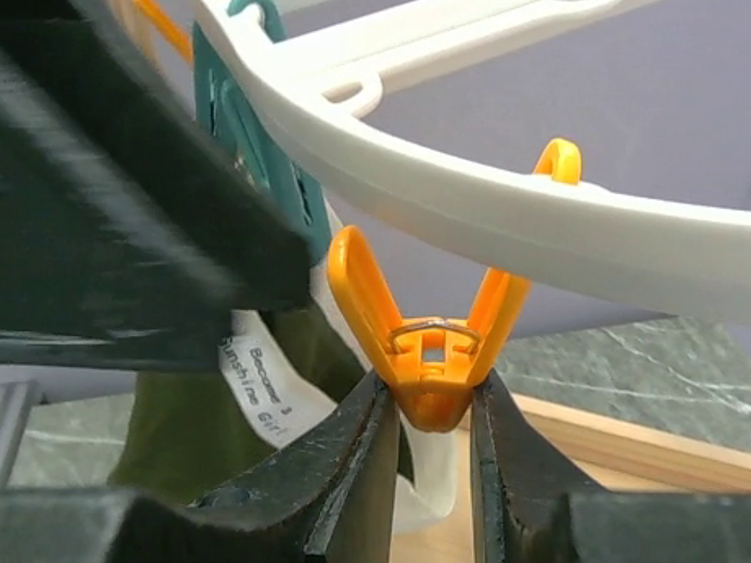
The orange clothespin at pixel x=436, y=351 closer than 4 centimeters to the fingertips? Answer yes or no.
yes
